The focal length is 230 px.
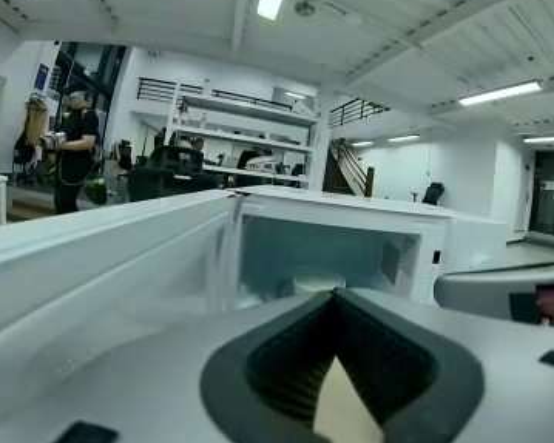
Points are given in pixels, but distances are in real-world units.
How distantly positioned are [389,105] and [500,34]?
2.369 m

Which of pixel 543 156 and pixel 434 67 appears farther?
pixel 543 156

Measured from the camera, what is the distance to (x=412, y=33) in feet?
6.038

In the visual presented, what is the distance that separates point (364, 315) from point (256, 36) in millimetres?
3622

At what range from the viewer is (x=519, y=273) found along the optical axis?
8.7cm

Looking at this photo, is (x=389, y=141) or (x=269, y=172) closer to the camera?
(x=269, y=172)

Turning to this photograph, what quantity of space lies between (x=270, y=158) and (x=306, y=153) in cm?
63.2

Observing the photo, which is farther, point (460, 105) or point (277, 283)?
point (460, 105)

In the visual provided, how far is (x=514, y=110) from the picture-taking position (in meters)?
2.612

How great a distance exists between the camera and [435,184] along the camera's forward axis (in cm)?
461.4

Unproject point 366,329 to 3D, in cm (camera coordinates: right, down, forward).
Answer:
(3.1, 4.1, 8.0)

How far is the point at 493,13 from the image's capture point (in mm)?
1028

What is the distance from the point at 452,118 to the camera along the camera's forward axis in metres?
3.728

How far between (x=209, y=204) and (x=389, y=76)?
4027mm

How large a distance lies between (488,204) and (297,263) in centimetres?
525.1

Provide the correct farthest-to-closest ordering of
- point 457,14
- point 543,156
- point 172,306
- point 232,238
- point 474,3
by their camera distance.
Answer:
point 543,156, point 457,14, point 474,3, point 232,238, point 172,306

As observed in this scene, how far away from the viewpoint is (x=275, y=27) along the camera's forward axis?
2343 mm

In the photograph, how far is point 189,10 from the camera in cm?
216.1

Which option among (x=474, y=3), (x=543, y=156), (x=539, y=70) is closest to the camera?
(x=474, y=3)

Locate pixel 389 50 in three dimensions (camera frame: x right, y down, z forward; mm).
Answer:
(1412, -2256, 2286)

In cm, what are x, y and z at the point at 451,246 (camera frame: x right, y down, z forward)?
(26.0, 4.8, 29.4)

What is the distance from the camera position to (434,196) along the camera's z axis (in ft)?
15.246

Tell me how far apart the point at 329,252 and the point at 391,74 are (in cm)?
371.1
